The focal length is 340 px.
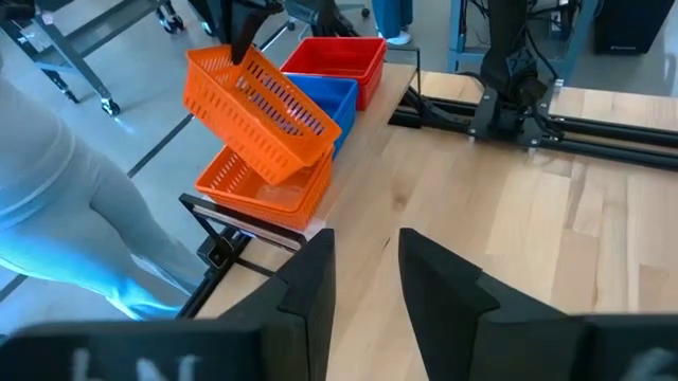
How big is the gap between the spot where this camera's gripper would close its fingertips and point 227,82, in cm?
31.6

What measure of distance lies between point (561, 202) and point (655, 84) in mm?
1698

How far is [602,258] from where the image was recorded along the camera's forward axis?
0.47 metres

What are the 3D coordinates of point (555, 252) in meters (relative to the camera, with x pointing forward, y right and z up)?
(0.490, 0.317, -0.093)

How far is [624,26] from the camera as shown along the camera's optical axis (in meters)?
1.70

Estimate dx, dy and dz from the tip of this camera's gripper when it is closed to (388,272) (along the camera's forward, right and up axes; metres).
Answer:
(0.417, 0.067, -0.112)

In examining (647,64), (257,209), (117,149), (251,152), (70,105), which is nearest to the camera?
(251,152)

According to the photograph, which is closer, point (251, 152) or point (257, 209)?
point (251, 152)

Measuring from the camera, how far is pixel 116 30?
92.50 inches

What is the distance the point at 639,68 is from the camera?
1719 mm

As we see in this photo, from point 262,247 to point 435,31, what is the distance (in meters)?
2.18

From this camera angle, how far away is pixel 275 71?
1.292 ft

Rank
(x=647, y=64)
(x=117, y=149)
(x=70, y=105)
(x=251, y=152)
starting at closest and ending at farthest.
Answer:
(x=251, y=152) < (x=647, y=64) < (x=117, y=149) < (x=70, y=105)

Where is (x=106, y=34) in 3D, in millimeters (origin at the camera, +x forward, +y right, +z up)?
(2316, -1600, 1064)

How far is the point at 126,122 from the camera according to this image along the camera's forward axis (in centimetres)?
237.6

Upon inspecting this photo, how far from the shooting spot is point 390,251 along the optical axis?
1.799 feet

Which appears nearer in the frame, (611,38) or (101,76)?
(611,38)

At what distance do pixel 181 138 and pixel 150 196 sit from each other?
17.93 inches

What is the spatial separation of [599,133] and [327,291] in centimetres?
69.6

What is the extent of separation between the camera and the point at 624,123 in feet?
1.97

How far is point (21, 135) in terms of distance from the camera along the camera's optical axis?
63.5 cm

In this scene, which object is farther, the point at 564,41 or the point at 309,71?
the point at 564,41

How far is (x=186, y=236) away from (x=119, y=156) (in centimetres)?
93.6

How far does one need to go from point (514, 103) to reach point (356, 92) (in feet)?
0.97

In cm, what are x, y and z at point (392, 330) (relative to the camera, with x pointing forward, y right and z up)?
(47.0, 7.5, -19.8)

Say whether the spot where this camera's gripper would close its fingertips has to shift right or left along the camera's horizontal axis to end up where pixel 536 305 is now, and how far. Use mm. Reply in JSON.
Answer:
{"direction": "right", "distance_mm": 25}

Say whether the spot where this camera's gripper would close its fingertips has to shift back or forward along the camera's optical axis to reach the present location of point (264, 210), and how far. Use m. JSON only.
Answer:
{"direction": "forward", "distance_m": 0.287}
